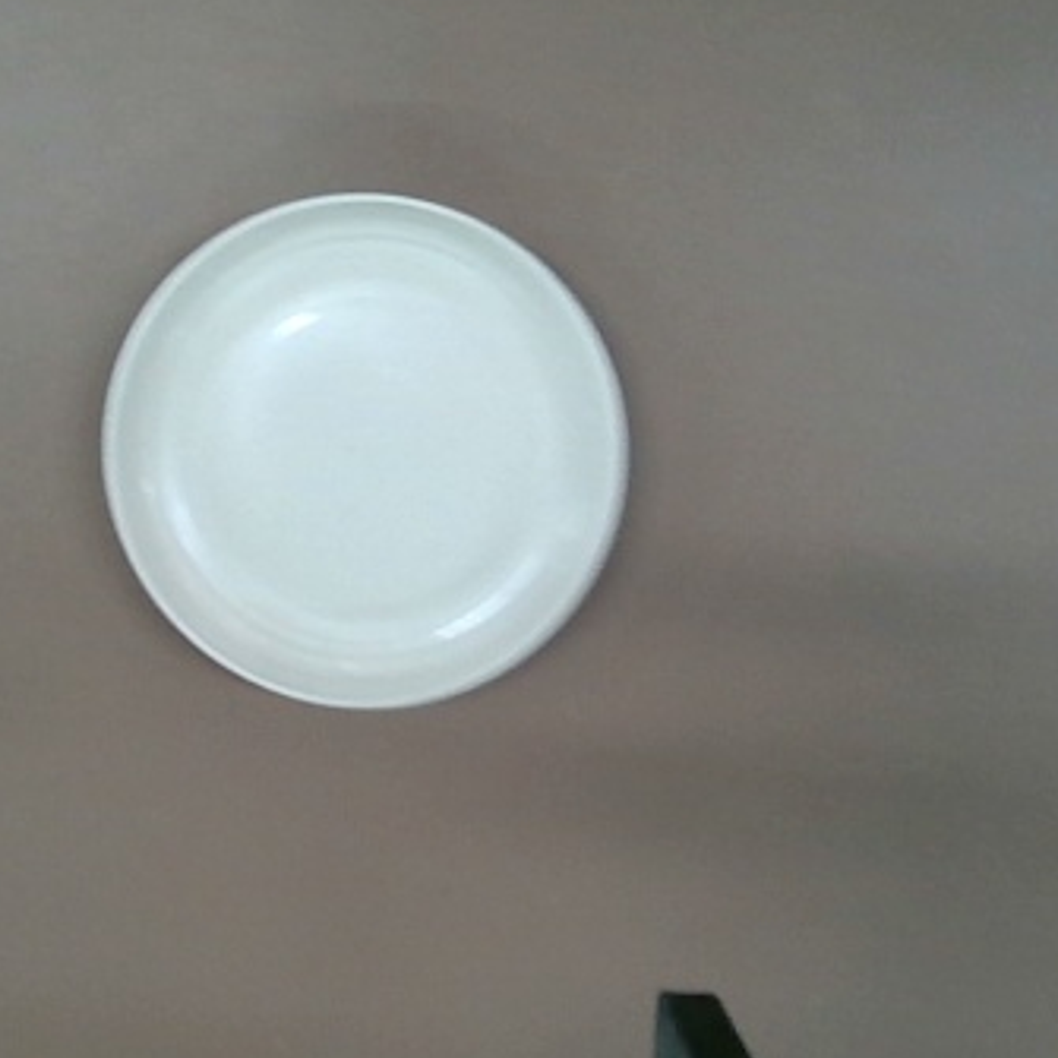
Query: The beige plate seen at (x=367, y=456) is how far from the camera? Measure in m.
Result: 0.489m
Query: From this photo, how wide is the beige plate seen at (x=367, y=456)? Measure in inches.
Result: 7.9in
